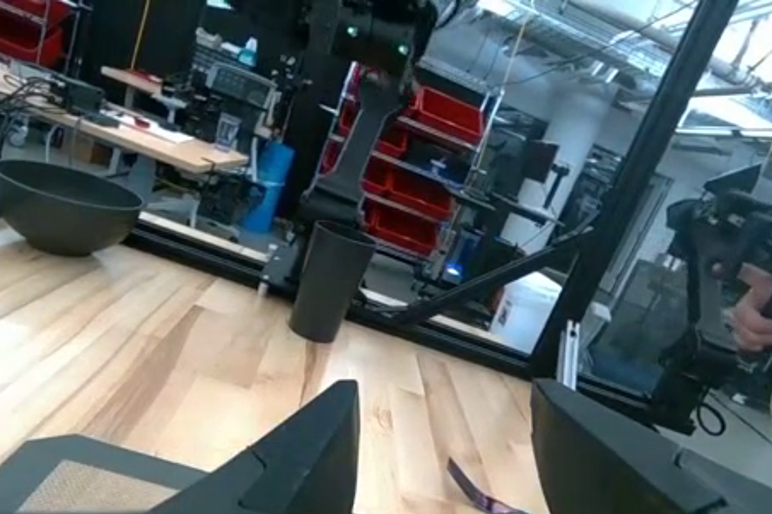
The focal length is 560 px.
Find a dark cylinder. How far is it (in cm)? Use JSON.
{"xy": [339, 246], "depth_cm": 63.2}
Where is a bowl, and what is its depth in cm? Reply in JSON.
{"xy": [70, 210], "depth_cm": 56.7}
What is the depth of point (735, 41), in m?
4.562
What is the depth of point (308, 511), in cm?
6.9
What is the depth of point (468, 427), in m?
0.602
